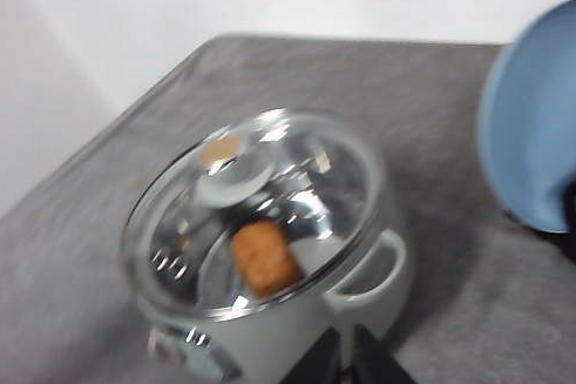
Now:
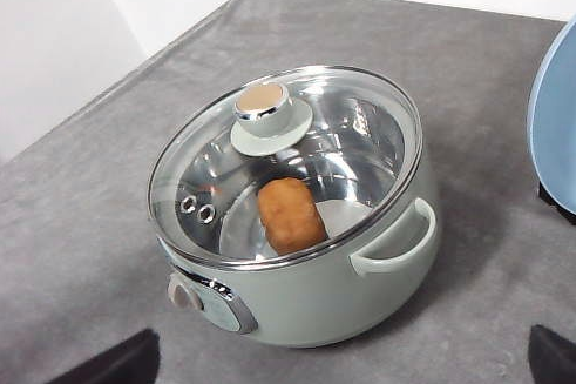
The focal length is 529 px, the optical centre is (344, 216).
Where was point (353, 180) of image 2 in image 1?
[325, 216]
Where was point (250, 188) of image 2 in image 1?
[224, 235]
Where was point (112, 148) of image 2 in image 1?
[86, 208]
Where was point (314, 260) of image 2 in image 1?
[290, 301]
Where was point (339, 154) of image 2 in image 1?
[309, 192]
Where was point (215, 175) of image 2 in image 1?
[185, 229]
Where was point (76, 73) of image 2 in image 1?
[48, 135]
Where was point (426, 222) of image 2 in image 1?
[397, 252]
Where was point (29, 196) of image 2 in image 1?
[6, 265]
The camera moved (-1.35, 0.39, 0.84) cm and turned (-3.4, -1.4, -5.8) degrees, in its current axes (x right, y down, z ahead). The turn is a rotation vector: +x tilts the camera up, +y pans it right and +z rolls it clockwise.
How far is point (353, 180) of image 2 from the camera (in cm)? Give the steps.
In image 1: (325, 216)
Lens distortion: small
Corrected for the turn = (325, 216) rotated by (3.4, 1.4, 5.8) degrees = (340, 183)
Parallax in x = 340 - 353 = -13 px
Pixels from centre = 340 - 344 = -4 px
Depth = (focal length * move right - pixels from centre * move ahead) / parallax = (529 * (-1.35) - (-4) * 0.84) / (-13) = (-714.15 - (-3.36)) / (-13) = -710.79 / (-13) = 54.7 cm
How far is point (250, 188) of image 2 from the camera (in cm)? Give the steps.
In image 1: (224, 235)
Lens distortion: small
Corrected for the turn = (224, 235) rotated by (3.4, 1.4, 5.8) degrees = (238, 192)
Parallax in x = 238 - 250 = -12 px
Pixels from centre = 238 - 344 = -106 px
Depth = (focal length * move right - pixels from centre * move ahead) / parallax = (529 * (-1.35) - (-106) * 0.84) / (-12) = (-714.15 - (-89.04)) / (-12) = -625.11 / (-12) = 52.1 cm
